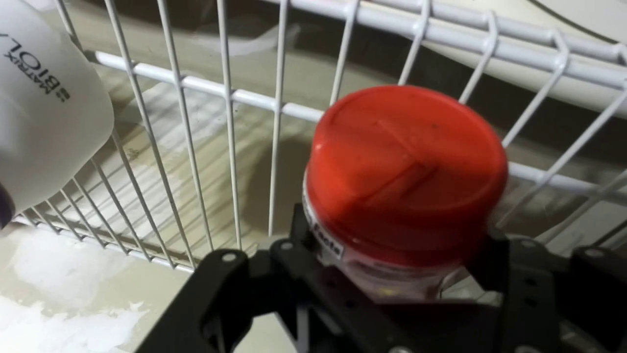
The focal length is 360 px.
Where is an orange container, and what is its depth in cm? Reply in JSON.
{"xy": [406, 162], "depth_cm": 11.4}
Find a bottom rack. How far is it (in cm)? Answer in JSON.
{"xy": [255, 100], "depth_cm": 17.0}
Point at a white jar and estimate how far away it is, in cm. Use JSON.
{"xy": [49, 108], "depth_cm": 15.4}
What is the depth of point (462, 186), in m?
0.11
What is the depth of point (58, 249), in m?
0.39
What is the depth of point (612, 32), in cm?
26.1
